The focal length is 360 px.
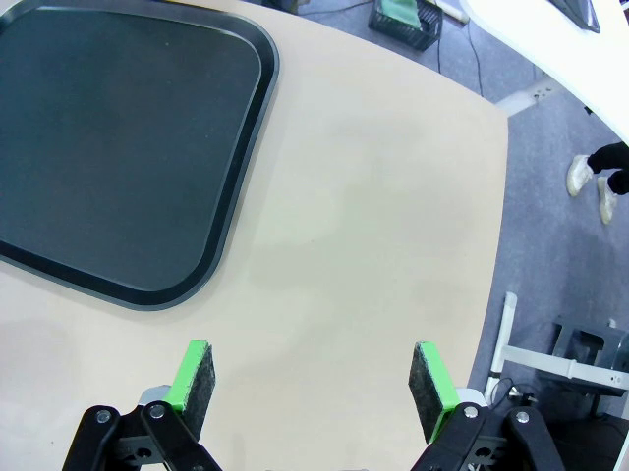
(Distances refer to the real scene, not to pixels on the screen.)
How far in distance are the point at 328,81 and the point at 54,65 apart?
0.271 metres

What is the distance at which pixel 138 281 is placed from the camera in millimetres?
254

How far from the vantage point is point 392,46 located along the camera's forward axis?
1.298 metres

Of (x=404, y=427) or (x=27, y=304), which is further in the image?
(x=404, y=427)

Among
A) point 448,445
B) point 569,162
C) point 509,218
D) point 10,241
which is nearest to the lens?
point 448,445

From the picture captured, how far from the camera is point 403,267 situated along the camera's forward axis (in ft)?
1.034

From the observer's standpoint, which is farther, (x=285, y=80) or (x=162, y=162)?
(x=285, y=80)

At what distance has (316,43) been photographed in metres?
0.310

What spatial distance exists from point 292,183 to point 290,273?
0.075m

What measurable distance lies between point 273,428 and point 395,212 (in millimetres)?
220

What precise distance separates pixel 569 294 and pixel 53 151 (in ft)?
6.222

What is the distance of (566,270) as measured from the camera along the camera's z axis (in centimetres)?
140.6

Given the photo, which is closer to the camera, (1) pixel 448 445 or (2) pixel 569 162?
(1) pixel 448 445

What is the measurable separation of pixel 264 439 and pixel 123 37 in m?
0.388

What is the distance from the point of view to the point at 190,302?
267 millimetres

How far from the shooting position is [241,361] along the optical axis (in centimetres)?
27.3

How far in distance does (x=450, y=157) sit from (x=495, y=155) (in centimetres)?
6.7

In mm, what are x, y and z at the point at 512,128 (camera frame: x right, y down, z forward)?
(886, -517, 1376)

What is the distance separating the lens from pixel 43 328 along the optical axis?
231mm

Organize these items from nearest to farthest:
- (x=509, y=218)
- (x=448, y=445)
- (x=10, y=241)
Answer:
(x=448, y=445) < (x=10, y=241) < (x=509, y=218)

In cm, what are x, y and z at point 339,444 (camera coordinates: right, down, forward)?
(2.2, 18.5, 28.9)

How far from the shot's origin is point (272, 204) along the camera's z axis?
0.951 feet

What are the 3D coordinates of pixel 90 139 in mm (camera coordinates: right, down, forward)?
(-190, -87, 250)
